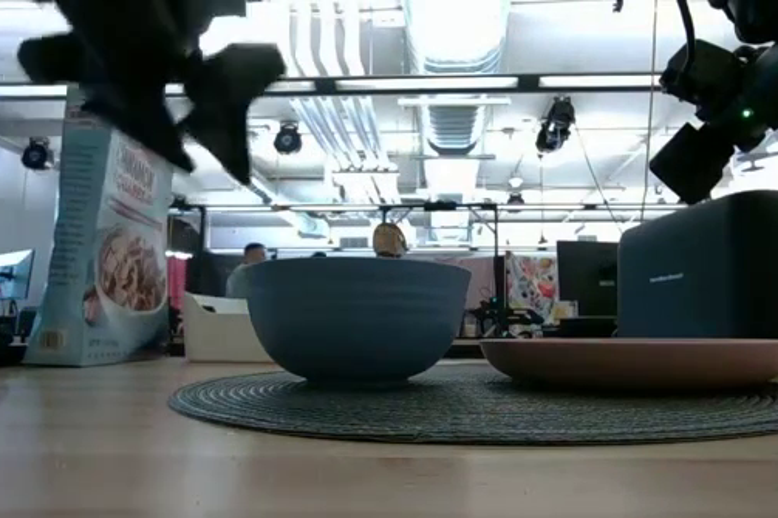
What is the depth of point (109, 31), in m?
0.279
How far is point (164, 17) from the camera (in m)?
0.293
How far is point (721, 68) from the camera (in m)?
0.473
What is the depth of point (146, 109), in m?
0.358
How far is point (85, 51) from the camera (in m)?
0.303
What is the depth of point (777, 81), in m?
0.412
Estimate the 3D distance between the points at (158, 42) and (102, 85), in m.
0.072
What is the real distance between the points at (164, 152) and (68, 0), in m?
0.120
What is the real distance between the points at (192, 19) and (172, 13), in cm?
1.1
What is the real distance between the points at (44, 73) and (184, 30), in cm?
10.4
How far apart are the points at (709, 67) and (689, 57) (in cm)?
2.1
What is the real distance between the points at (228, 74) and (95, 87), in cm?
13.2
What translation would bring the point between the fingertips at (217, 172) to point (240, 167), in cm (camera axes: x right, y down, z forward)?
2.7, 0.2, -2.5
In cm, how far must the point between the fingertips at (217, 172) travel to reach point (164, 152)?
3.8
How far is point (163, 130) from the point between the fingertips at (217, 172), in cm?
4.6
